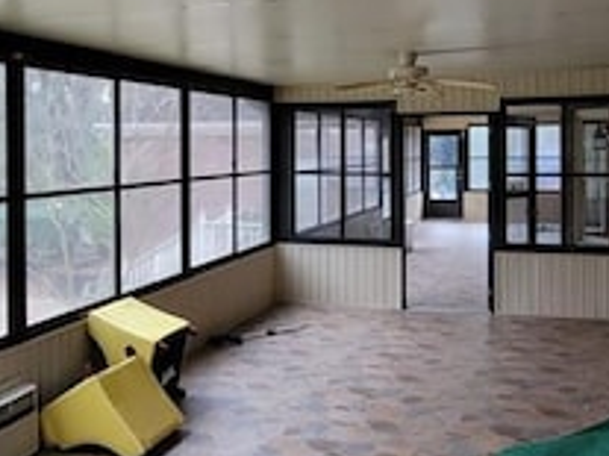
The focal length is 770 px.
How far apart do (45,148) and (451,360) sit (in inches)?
133

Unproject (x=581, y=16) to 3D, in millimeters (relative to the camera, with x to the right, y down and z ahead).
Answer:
(1516, -1166, 4115)

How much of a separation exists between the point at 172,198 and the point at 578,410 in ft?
11.3

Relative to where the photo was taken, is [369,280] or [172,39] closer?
[172,39]

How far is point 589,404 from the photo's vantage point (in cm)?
497

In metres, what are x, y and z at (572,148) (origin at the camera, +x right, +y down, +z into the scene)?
(2.54, -0.77, 7.26)

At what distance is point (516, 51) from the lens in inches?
222

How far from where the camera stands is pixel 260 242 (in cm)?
802

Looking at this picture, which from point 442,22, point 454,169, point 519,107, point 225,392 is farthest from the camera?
point 454,169

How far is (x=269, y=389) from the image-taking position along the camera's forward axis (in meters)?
5.36

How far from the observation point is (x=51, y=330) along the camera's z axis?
4.65 m

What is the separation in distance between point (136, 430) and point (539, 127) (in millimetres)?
4969

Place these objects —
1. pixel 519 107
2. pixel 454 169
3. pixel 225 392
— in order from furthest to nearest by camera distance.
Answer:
pixel 454 169 → pixel 519 107 → pixel 225 392

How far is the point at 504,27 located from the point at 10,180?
9.84 feet

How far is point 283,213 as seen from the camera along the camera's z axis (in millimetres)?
8249

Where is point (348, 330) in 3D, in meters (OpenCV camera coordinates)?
(0.40, 0.89, 6.97)

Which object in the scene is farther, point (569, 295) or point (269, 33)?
point (569, 295)

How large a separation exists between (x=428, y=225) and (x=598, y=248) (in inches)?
321

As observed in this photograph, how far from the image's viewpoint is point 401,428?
459cm

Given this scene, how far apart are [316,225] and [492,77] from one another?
2.42 meters

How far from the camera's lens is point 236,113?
7.45m

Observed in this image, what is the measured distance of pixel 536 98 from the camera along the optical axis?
724 centimetres
